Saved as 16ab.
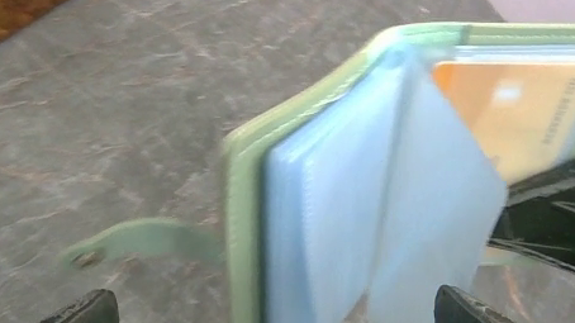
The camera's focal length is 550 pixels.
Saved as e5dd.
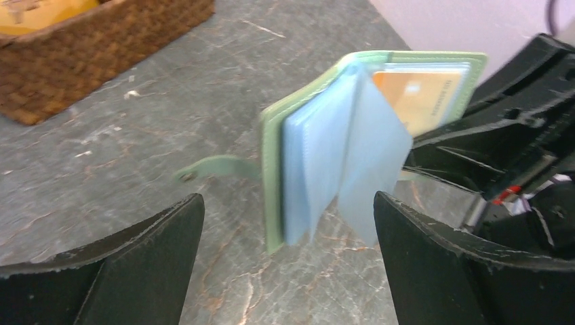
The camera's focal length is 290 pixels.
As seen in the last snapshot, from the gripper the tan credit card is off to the right.
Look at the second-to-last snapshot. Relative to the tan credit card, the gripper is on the left.
